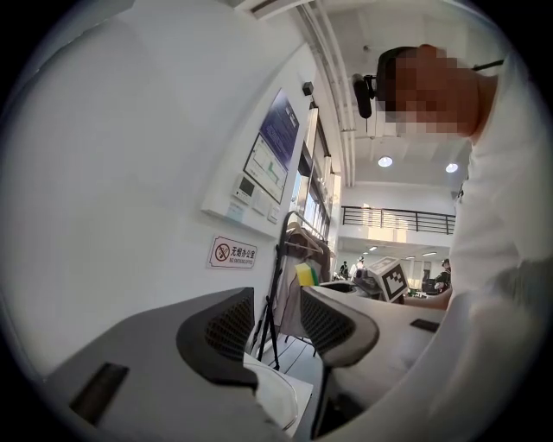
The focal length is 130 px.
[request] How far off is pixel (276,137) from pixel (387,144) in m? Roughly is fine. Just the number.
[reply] 5.3
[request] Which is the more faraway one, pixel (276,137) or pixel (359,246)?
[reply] pixel (359,246)
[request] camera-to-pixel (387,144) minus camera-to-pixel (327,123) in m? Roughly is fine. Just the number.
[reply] 0.5
